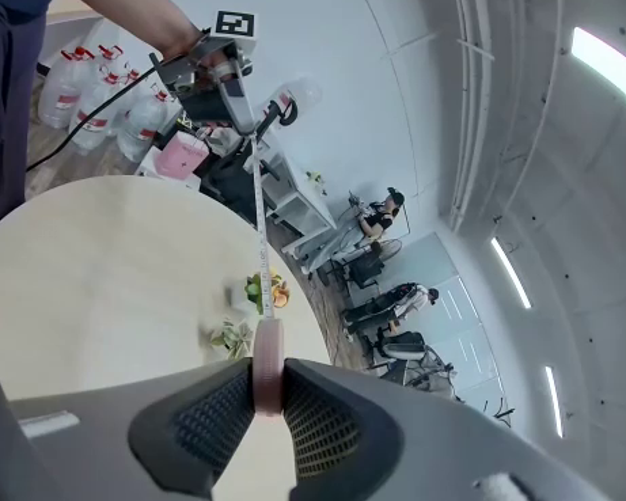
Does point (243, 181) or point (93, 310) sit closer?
point (93, 310)

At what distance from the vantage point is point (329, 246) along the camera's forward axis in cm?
274.0

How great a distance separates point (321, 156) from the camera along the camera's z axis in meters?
2.23

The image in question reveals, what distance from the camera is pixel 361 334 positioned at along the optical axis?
4232 millimetres

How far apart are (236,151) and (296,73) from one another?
0.88 m

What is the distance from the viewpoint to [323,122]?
190.1 cm

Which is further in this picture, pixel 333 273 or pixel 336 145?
pixel 333 273

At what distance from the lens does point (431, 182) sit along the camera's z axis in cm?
334.0

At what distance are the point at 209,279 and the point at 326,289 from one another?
3.14 metres

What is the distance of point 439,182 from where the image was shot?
341.6cm

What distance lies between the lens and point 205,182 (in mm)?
1331

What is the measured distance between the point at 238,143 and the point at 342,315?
3216 mm

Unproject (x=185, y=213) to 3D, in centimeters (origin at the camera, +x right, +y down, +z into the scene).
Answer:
(-32.3, -9.8, 45.7)

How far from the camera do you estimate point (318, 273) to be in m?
3.42

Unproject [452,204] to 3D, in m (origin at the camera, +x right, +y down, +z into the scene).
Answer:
(2.613, -0.855, 3.532)

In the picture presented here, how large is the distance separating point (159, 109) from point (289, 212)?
2121 millimetres

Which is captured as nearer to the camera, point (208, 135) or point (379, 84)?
point (208, 135)
